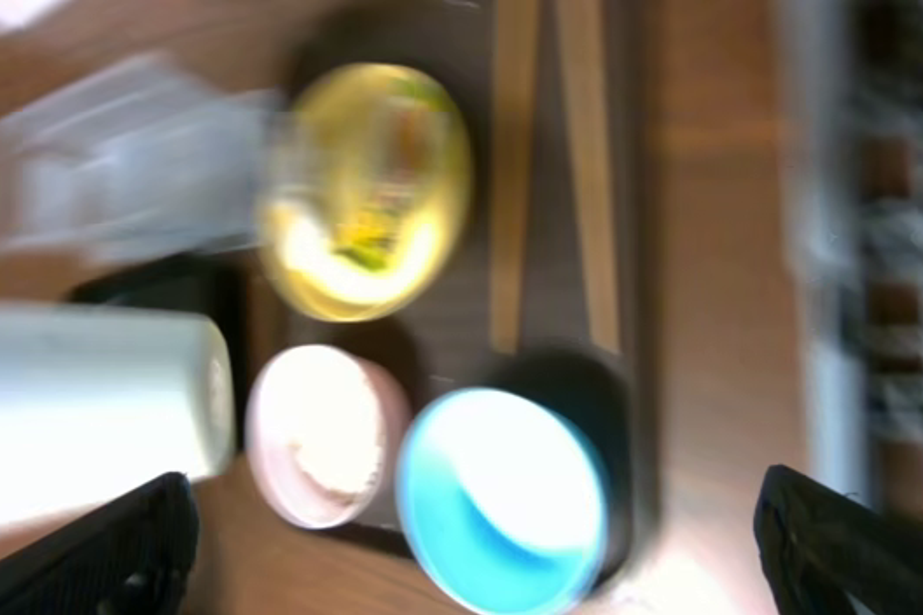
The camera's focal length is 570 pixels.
Input: In camera terms, does the TCP go up or down to point at the light blue bowl near 514,582?
Output: down
Input: How far forward until the jaws are level with the yellow plate near 333,289? [millimeters] Roughly is fine.
Output: about 328 millimetres
Input: is the light blue bowl near 514,582 on the gripper's right side
Output: yes
Input: Give me the range from the camera to the light blue bowl near 514,582. [millimeters] Roughly is fine.
Output: about 318 millimetres
